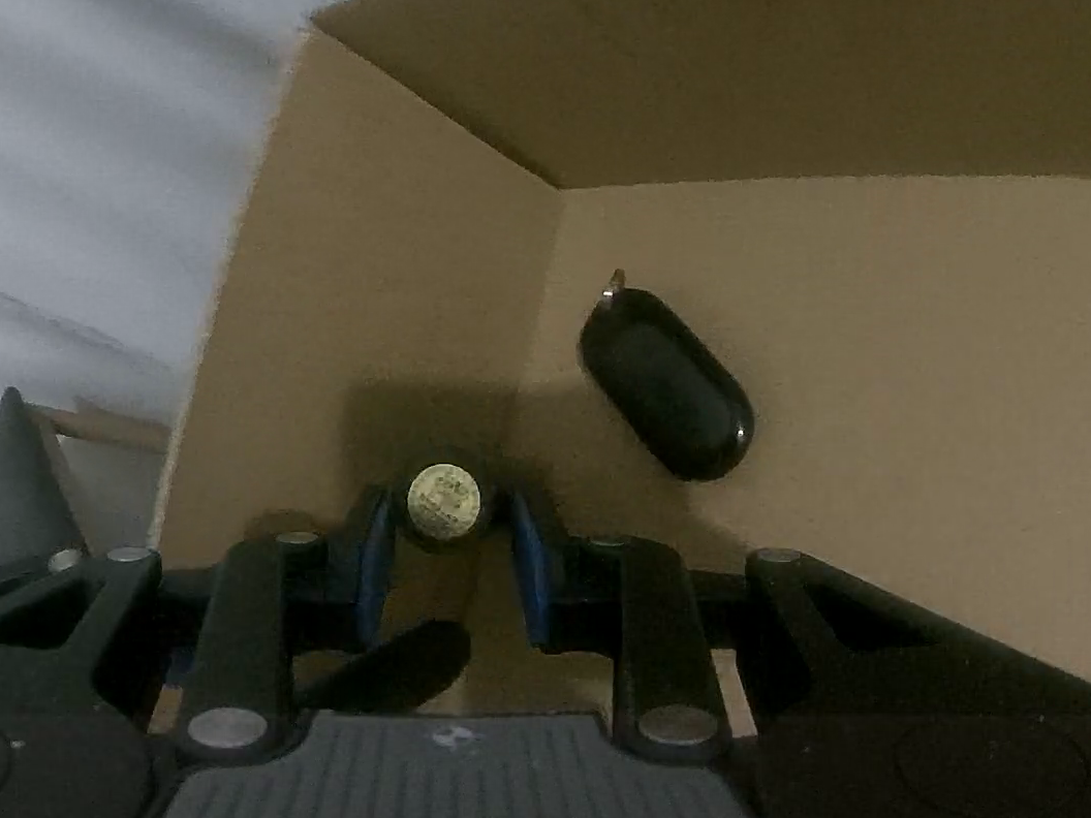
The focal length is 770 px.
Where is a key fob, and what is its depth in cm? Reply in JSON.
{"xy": [667, 386], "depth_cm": 18.8}
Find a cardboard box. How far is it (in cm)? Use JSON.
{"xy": [822, 51], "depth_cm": 13.8}
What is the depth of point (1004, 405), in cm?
14.1
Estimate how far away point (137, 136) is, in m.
0.973
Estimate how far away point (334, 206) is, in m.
0.186
